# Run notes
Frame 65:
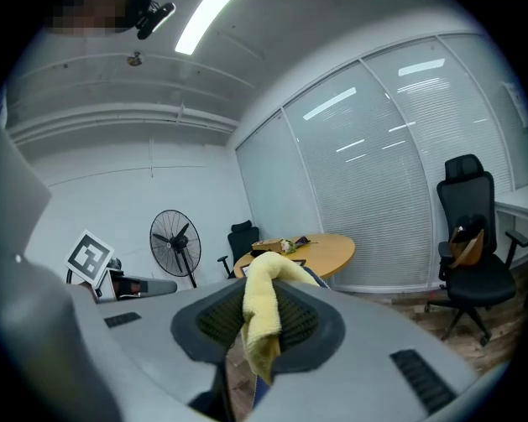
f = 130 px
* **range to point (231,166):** 2.15 metres
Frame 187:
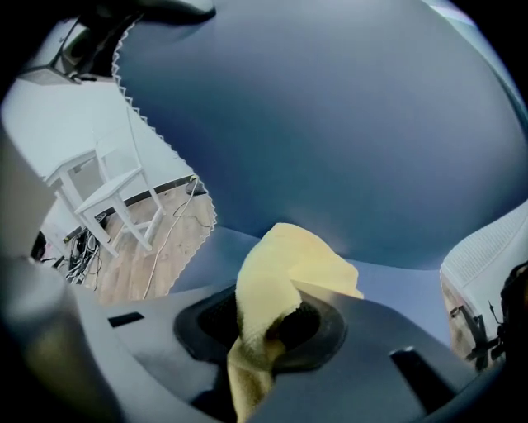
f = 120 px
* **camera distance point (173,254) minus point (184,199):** -0.43 metres
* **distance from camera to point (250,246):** 0.14 metres
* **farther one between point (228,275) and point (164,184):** Point (164,184)
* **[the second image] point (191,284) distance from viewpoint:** 0.11 metres
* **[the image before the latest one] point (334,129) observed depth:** 1.00 metres
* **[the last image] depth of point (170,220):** 0.81 metres
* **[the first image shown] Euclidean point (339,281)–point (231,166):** 2.36 metres
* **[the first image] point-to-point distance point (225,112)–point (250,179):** 1.55 metres
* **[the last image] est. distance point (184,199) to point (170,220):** 0.28 metres
